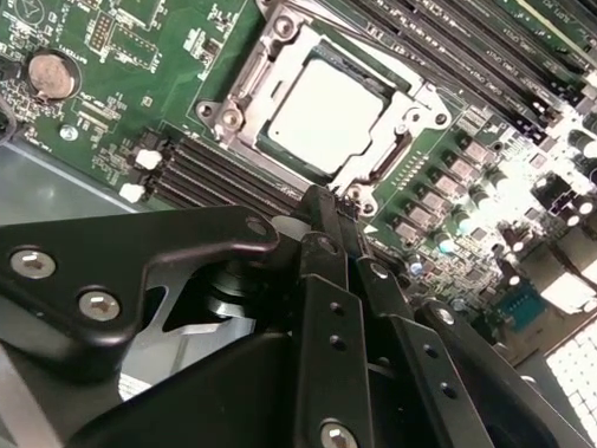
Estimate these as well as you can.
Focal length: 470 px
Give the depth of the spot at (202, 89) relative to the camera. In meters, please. 0.216 meters
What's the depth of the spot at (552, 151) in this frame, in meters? 0.227 meters
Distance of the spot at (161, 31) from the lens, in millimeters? 204 millimeters
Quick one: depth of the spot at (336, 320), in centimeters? 8.9 centimeters
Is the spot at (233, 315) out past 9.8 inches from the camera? no
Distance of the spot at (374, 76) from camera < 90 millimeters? no
